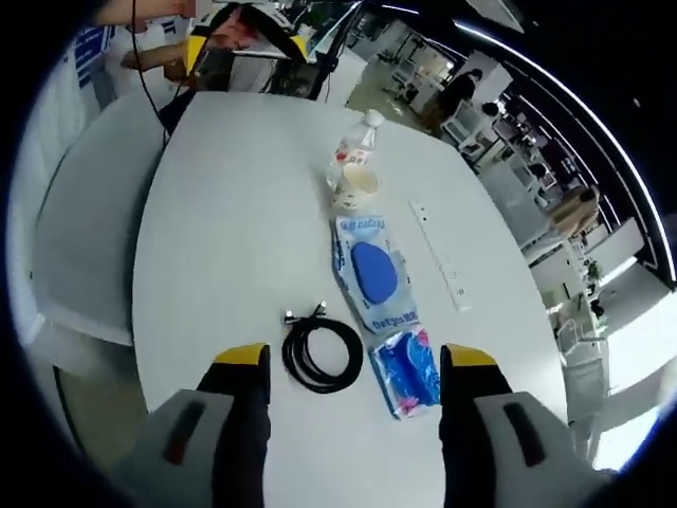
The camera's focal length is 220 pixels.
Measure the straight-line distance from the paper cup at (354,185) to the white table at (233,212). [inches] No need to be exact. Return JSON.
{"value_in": 8}
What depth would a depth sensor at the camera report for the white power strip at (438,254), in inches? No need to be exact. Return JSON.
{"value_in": 19}
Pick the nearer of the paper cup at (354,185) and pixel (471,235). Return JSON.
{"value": "paper cup at (354,185)"}
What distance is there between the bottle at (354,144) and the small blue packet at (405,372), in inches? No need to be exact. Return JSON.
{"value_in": 15}
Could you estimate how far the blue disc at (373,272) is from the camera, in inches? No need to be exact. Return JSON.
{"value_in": 14}
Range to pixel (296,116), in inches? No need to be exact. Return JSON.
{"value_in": 22}
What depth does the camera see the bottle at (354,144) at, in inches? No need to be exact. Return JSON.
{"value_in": 14}
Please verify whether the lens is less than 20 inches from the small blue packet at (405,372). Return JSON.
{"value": true}
